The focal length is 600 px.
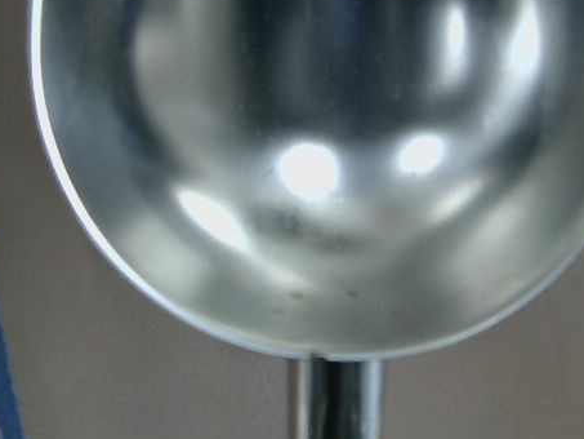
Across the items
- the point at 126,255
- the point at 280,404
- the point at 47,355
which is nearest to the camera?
the point at 126,255

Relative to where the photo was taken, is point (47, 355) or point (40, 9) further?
point (47, 355)

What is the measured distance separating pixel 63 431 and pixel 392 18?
15.4cm

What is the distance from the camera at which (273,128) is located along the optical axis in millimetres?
129

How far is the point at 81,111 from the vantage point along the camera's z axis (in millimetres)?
123

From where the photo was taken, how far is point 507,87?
0.438 ft

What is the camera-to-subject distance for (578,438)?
22.1 cm

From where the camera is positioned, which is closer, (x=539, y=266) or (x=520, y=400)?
(x=539, y=266)

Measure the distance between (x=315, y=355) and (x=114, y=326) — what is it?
81 millimetres

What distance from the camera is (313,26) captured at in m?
0.13

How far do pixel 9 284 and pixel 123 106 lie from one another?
6.8cm

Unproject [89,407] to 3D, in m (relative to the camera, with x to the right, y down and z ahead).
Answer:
(-0.061, 0.057, 0.183)

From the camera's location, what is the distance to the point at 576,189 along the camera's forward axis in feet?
0.44

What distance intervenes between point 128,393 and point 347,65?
11.9cm

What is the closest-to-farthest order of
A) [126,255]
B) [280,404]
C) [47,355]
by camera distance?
[126,255] → [47,355] → [280,404]

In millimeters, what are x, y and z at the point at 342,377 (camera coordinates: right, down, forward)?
(9, 29, 113)

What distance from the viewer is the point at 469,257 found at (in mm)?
129

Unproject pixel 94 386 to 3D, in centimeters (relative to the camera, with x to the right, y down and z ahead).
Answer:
(-5.9, 5.0, 18.0)

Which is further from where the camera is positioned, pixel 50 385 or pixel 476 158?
pixel 50 385

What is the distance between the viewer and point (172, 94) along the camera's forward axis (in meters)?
0.13

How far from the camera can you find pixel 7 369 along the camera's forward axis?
0.566 ft

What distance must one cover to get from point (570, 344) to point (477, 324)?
97 millimetres
